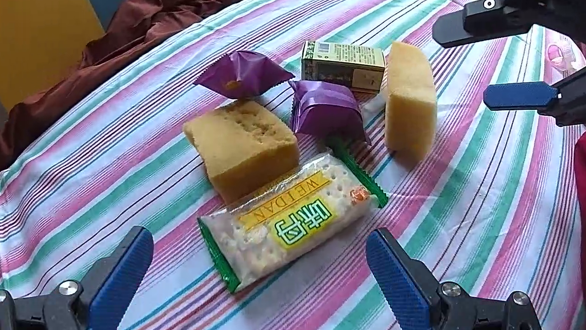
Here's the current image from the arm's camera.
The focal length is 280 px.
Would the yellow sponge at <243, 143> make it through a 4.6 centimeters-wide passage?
no
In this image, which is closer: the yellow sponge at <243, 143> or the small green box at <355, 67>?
The yellow sponge is in front.
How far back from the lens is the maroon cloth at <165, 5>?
45.5 centimeters from the camera.
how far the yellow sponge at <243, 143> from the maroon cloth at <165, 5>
approx 42.0 centimeters
